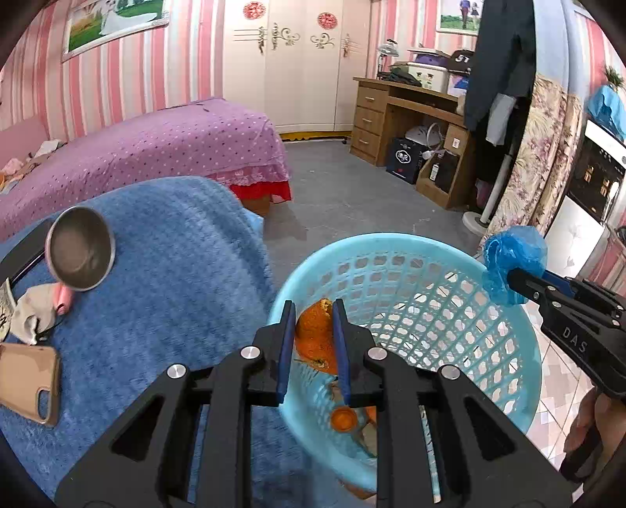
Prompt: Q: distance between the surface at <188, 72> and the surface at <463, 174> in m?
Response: about 2.738 metres

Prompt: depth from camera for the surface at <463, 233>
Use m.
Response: about 1.199 metres

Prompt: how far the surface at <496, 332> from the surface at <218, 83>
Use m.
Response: about 2.757 metres

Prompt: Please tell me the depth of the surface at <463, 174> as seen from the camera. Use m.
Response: about 1.268 metres

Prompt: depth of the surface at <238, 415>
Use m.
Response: about 0.049 metres

